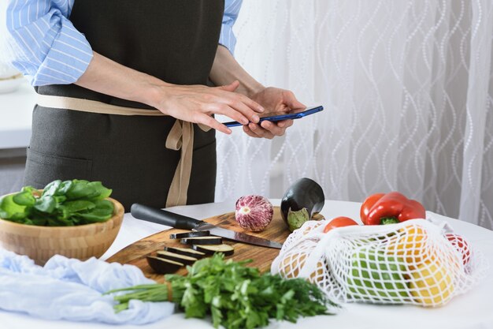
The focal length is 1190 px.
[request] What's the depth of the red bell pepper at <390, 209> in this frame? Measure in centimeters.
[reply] Around 175.8 cm
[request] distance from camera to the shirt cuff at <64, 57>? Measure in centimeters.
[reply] Around 193.2 cm
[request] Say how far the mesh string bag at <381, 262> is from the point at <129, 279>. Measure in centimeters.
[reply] Around 34.0 cm
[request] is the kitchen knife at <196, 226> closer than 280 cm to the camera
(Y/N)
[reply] Y
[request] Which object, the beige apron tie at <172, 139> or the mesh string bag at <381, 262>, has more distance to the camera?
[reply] The beige apron tie
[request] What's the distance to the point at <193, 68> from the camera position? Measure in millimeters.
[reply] Around 2168 mm
